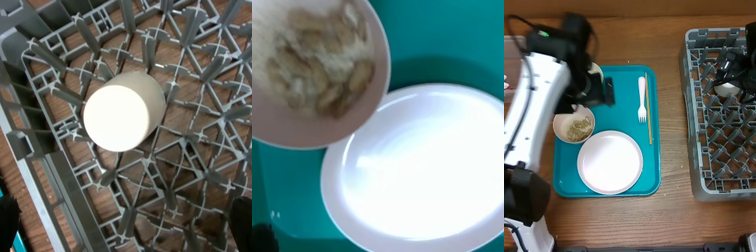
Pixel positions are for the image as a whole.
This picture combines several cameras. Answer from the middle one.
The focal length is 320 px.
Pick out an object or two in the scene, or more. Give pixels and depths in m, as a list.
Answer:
- white plate [430, 163]: 0.281 m

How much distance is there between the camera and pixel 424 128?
0.870 ft

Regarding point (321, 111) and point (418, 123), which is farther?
point (418, 123)

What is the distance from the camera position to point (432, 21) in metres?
0.230

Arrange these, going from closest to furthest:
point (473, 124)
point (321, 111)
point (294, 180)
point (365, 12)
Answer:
point (365, 12) → point (321, 111) → point (473, 124) → point (294, 180)

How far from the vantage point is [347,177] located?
0.290 m

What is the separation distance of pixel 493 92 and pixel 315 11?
148 millimetres

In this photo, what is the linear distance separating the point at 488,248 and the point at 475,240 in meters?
0.038

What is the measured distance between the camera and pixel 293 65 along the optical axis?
23.1 centimetres

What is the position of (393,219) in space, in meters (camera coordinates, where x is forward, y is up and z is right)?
(0.309, -0.090, 0.015)

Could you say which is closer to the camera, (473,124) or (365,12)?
(365,12)

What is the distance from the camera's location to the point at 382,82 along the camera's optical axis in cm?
21.3

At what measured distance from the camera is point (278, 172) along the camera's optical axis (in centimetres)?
29.1

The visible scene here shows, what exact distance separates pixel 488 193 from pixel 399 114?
0.382 ft

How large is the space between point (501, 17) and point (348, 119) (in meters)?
0.136

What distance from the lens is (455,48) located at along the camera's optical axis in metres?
0.238

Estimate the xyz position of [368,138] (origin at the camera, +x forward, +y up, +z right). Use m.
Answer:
(0.272, -0.010, -0.007)

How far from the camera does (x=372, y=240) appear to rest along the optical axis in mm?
310
